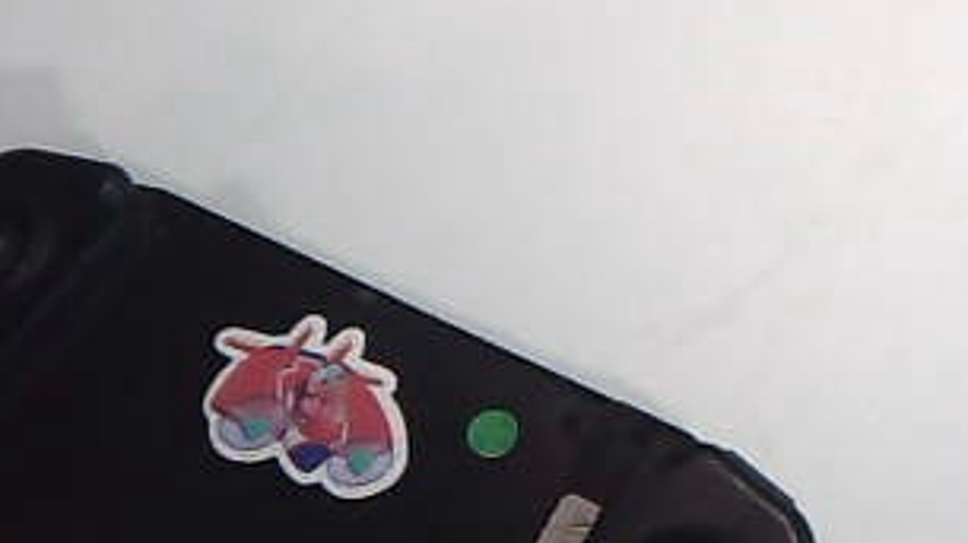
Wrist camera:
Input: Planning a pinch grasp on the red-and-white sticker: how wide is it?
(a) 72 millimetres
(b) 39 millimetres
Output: (b) 39 millimetres
